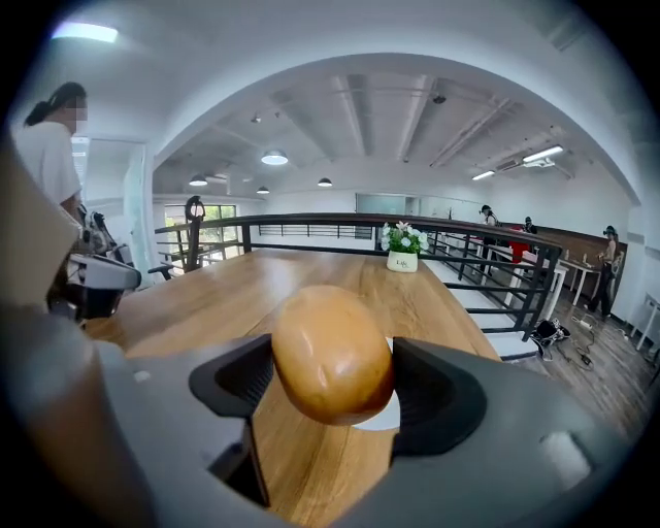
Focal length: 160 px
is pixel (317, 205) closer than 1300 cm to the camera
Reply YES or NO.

YES

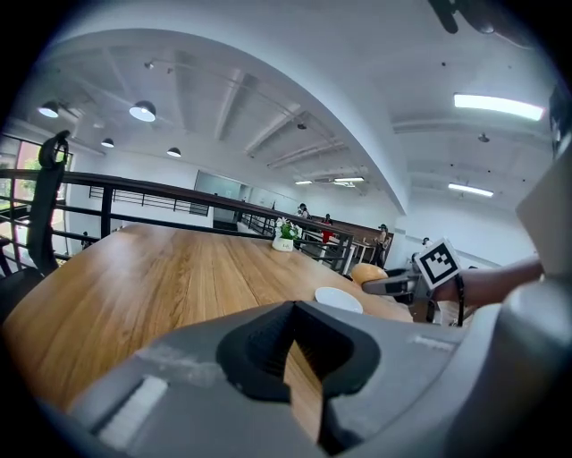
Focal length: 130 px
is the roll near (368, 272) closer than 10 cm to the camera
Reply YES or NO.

NO

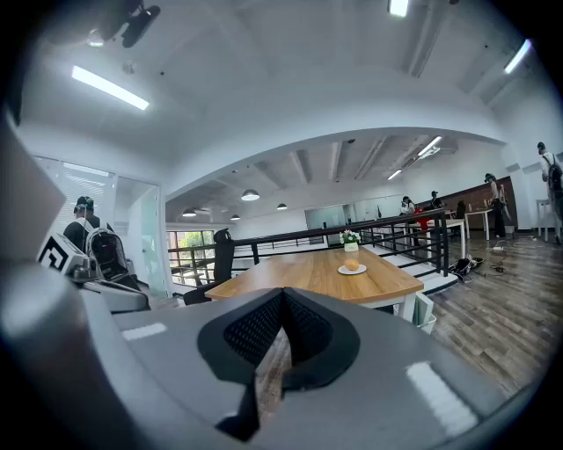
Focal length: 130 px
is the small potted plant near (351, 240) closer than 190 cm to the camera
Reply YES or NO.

YES

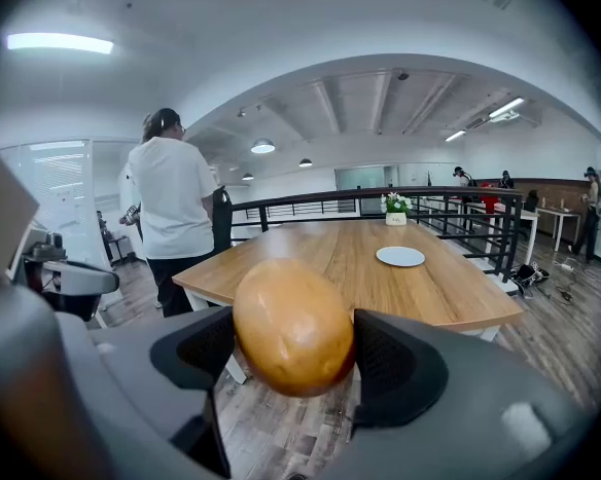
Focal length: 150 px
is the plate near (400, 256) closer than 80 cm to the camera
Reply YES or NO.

YES

